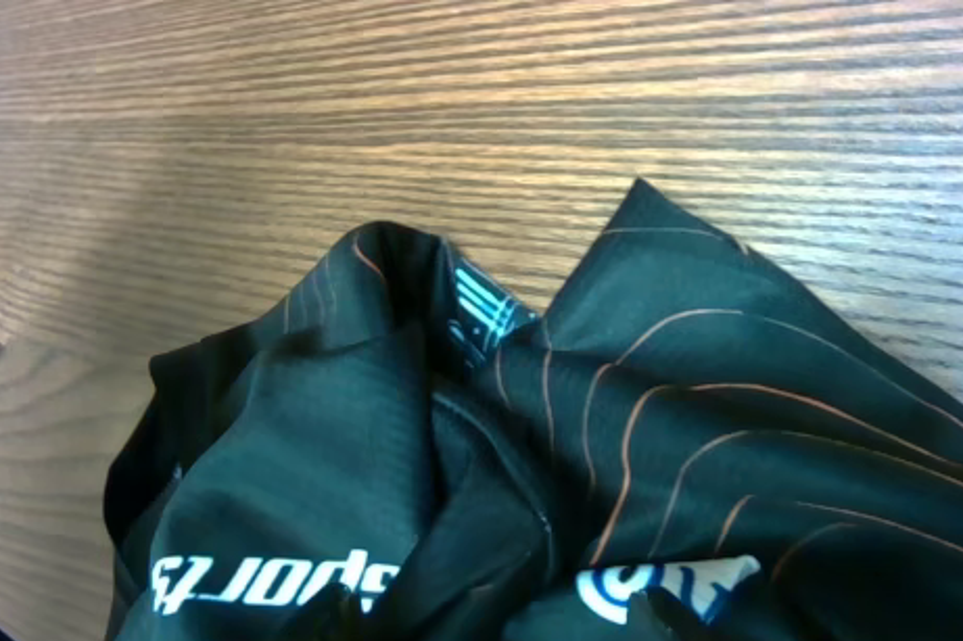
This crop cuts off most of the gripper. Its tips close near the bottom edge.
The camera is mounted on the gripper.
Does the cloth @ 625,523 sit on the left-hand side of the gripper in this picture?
no
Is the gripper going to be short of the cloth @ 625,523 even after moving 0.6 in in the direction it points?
yes
